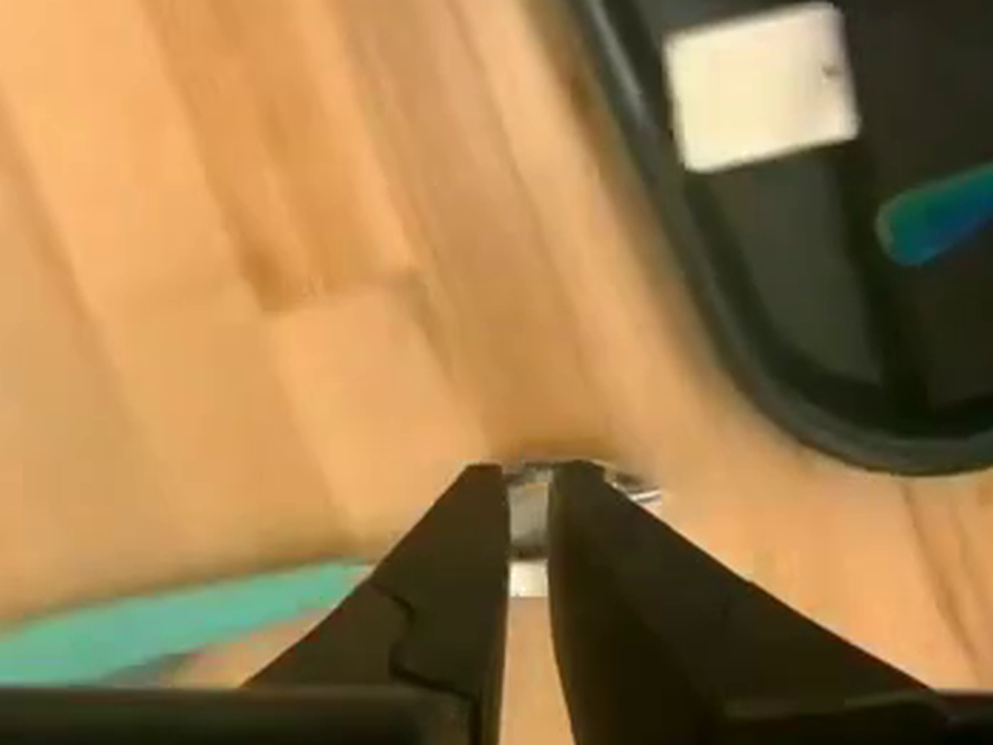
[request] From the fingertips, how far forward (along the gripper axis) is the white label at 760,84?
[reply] Close to 0.153 meters.
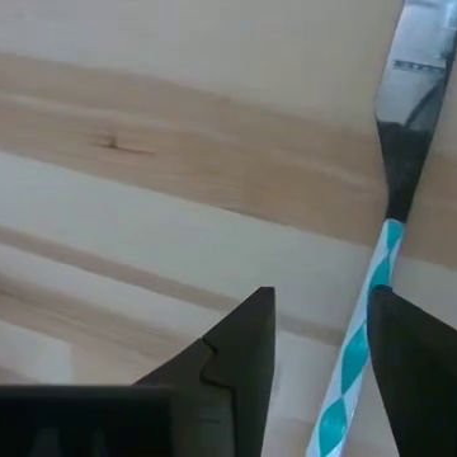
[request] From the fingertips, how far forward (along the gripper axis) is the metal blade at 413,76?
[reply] Close to 0.034 meters.
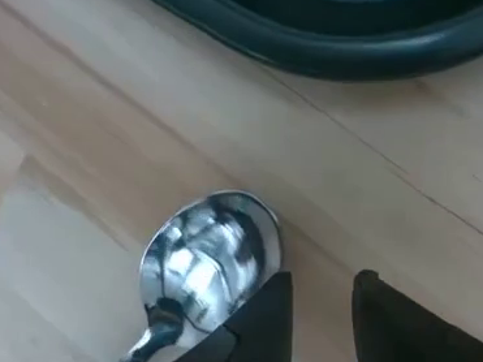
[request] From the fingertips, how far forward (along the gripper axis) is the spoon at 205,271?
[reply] Close to 0.007 meters.
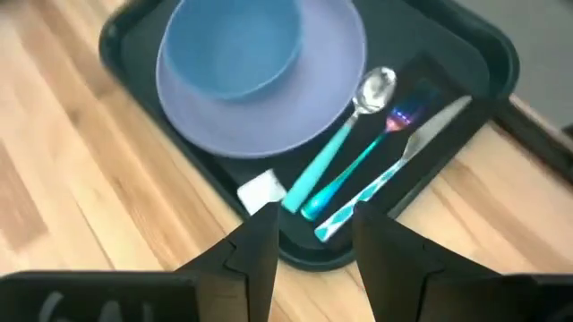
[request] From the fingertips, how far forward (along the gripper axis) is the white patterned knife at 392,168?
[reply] Close to 0.196 meters.
